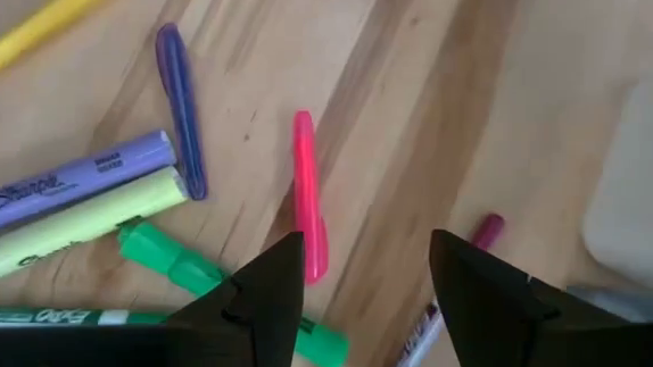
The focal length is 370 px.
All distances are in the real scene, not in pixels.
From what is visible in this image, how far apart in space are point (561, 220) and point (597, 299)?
4.9cm

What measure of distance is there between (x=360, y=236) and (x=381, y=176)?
0.04 meters

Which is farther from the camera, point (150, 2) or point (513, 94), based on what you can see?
point (513, 94)

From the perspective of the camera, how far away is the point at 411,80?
20.6 cm

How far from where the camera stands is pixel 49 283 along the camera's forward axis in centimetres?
17.8

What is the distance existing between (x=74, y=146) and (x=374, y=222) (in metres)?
0.16

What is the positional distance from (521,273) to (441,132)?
14.1 centimetres

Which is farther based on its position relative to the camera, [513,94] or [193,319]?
[513,94]

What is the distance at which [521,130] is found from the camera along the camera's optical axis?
0.693 feet

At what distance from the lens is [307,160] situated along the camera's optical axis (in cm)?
19.1

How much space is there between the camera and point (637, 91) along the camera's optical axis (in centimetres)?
21.5

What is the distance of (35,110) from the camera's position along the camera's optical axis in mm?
182

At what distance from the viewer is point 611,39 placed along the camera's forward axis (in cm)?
22.2

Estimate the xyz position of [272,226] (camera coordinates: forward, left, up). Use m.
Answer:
(0.192, 0.028, -0.022)

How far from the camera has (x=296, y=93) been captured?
19.8cm

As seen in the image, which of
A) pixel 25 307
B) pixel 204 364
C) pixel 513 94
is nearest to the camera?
pixel 204 364

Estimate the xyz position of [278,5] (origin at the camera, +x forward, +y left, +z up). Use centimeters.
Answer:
(19.9, 2.6, 9.7)

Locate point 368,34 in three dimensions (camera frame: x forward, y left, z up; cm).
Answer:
(20.4, -2.3, 8.3)

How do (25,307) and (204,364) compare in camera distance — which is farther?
(25,307)

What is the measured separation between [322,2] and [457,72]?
8.6cm

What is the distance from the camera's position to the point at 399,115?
20.4cm

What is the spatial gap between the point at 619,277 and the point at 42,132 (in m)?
0.32

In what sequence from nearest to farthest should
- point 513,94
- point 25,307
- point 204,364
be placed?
point 204,364
point 25,307
point 513,94
